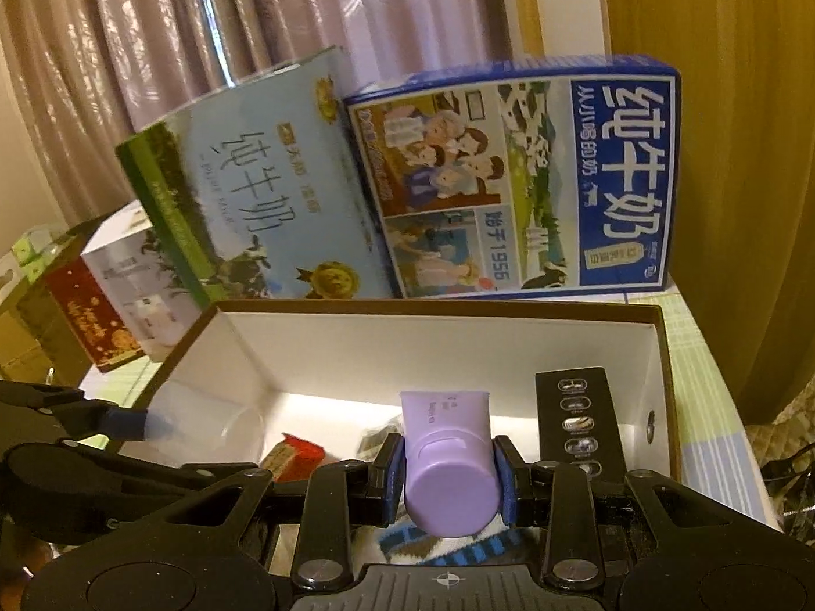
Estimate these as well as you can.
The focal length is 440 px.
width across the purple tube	0.024 m
